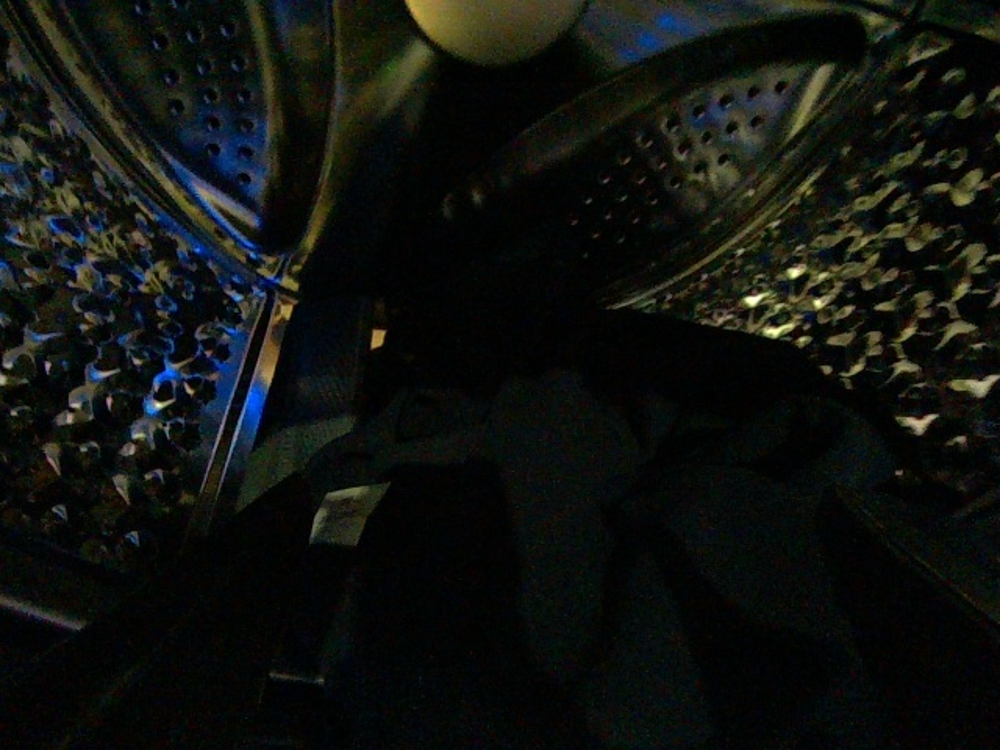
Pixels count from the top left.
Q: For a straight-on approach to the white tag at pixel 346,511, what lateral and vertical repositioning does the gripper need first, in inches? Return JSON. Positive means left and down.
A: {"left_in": 2.5, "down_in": 3.2}
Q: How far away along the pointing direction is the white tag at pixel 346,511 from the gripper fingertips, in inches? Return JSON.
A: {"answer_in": 3.5}
